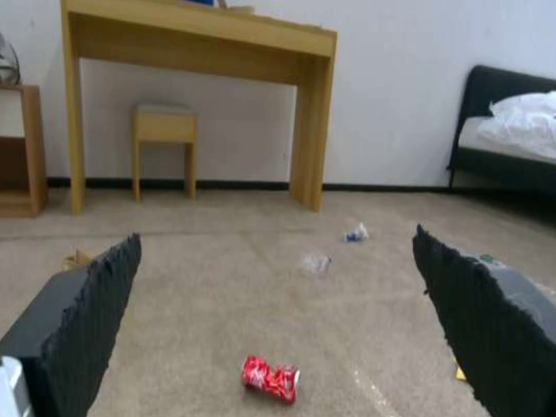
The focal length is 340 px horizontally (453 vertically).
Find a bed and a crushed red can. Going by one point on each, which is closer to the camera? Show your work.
Bed: pixel (521, 144), depth ≈ 251.3 cm
Crushed red can: pixel (269, 377), depth ≈ 74.8 cm
Comparison: 74.8 < 251.3
Closer to the camera: crushed red can
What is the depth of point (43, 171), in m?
1.74
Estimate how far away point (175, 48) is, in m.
1.95
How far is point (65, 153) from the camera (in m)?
1.96
